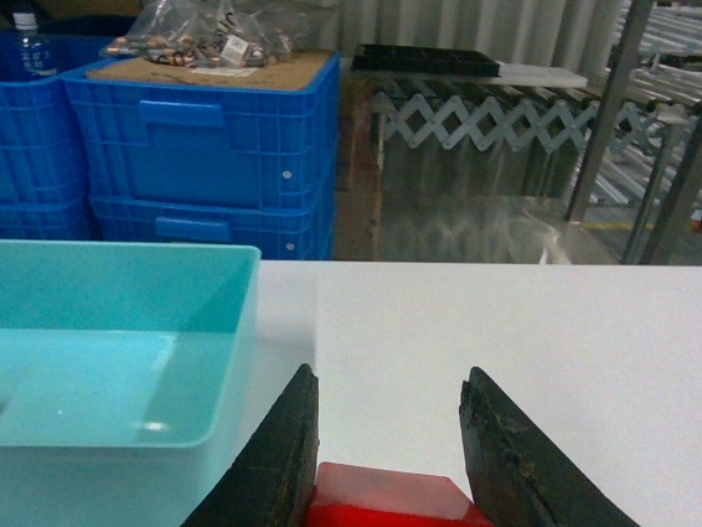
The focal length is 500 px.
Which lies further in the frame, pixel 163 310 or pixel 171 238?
pixel 171 238

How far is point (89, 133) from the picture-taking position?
2.109 ft

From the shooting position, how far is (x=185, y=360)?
1.533 ft

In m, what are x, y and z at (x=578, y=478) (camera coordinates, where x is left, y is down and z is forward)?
(-0.032, 0.031, 0.071)

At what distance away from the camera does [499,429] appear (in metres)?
0.079

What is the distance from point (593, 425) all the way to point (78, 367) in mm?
470

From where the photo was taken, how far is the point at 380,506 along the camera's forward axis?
76 millimetres

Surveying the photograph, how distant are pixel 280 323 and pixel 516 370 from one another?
0.812 feet

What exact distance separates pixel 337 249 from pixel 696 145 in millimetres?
755

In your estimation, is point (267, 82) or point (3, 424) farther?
point (267, 82)

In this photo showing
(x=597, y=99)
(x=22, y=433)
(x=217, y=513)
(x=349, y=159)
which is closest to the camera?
(x=217, y=513)

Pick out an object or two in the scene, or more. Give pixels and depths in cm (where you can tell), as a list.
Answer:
- blue box [124,460]
- white table [582,349]
- red block [398,522]: 7.3 cm

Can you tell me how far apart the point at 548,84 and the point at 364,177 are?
880 millimetres

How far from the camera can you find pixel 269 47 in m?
0.831

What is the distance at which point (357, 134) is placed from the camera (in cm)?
112.0

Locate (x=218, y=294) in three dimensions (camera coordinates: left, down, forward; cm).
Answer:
(13.0, 3.1, 48.5)

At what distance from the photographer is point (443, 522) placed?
7.5cm

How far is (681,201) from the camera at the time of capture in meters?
1.026
